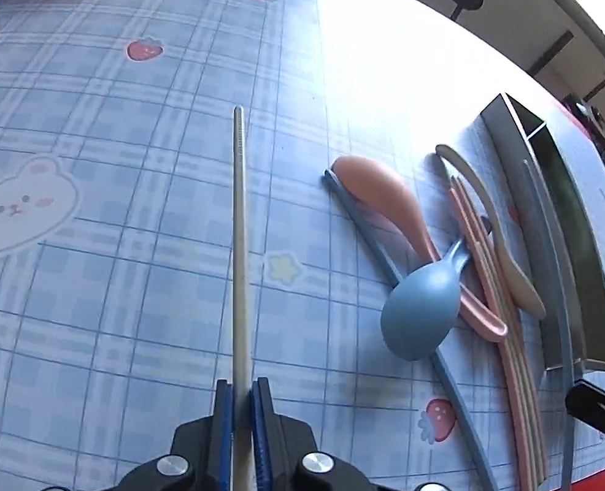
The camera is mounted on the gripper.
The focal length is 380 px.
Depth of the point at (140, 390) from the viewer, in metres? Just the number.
0.131
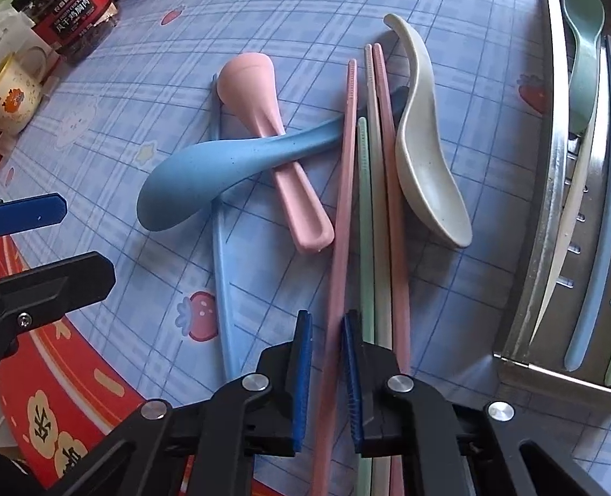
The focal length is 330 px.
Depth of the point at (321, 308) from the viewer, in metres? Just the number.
0.136
